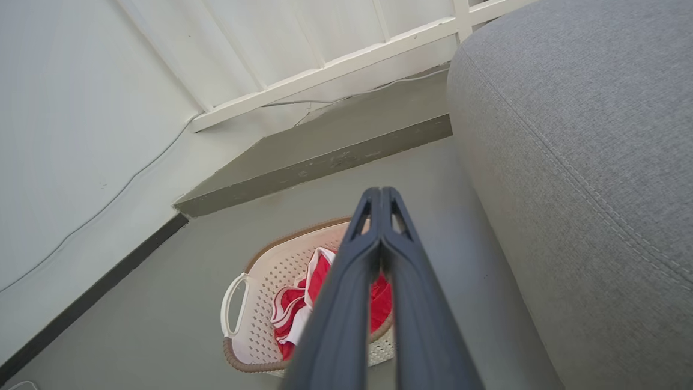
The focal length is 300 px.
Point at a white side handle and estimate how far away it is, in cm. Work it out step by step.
Pixel: (243, 277)
Opposite edges: (226, 336), (240, 274)
Size in the image = √((240 - 226)² + (336 - 274)²) = 64 px
Real size ≈ 9.9 cm
Distance from the camera = focal length × real size / size in the image = 300 × 9.9 / 64 = 46.4 cm
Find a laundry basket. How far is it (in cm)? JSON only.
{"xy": [278, 264], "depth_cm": 56.9}
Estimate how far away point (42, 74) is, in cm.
66.5
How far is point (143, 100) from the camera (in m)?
0.82
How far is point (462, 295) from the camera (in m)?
0.50
